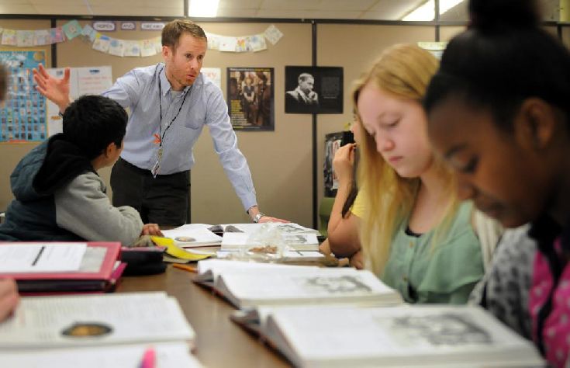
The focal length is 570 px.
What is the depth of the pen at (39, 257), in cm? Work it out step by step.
Edge pixels: (44, 246), (32, 266)
Real size across the view ≈ 4.5 cm
Size in the image = √((44 - 32)² + (266 - 246)²) = 23 px
Distance from the camera = focal length × real size / size in the image = 570 × 4.5 / 23 = 111.5 cm
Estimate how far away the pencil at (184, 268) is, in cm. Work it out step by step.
Edge pixels: (172, 264), (197, 269)
Real size across the view ≈ 5.9 cm
Size in the image = √((197 - 172)² + (269 - 264)²) = 25 px
Distance from the camera = focal length × real size / size in the image = 570 × 5.9 / 25 = 134.5 cm
